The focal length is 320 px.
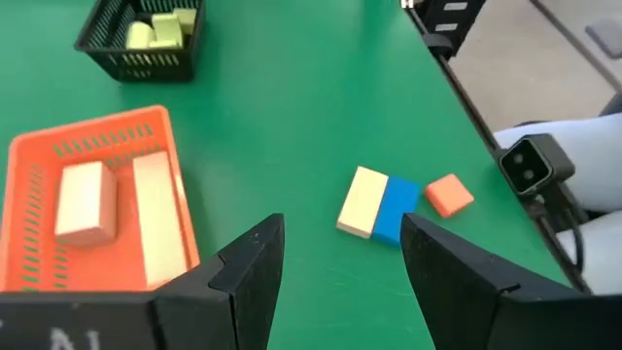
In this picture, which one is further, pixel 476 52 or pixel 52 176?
pixel 476 52

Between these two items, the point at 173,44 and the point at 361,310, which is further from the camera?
the point at 173,44

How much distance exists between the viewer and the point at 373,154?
320mm

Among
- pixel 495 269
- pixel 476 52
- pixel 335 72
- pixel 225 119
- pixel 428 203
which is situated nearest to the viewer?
pixel 495 269

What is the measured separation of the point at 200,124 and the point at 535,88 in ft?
5.127

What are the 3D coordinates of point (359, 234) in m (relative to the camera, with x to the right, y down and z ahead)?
(0.039, 0.048, 0.270)

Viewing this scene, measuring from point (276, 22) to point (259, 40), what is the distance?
4.2 cm

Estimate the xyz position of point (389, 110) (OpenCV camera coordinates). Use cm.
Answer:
(8.4, -7.5, 35.0)

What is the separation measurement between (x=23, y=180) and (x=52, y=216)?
1.29 inches

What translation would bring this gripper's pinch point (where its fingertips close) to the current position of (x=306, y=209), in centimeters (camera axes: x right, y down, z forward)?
(-1.6, 0.9, 17.5)

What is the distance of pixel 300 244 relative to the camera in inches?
10.53

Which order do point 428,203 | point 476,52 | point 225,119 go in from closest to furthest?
1. point 428,203
2. point 225,119
3. point 476,52

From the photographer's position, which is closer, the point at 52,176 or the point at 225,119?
the point at 52,176

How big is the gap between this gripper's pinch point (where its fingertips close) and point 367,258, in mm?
166

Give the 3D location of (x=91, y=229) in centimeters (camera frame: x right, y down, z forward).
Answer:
(-16.5, 3.9, 23.2)

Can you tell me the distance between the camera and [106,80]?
34.6 centimetres

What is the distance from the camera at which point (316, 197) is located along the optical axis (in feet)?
0.954

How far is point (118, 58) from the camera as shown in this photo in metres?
0.311

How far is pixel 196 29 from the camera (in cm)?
33.1

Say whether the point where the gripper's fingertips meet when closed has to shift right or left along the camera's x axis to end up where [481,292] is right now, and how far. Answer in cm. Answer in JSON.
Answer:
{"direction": "right", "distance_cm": 2.4}

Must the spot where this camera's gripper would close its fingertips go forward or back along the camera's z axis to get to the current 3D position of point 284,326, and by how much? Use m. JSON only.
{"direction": "forward", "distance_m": 0.124}

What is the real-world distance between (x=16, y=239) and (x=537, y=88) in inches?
68.15

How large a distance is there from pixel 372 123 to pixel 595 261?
432 mm

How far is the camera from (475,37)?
5.127 feet

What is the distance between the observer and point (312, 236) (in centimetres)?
27.2

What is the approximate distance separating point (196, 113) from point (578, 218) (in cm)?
37.6

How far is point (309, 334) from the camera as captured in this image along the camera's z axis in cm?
23.2
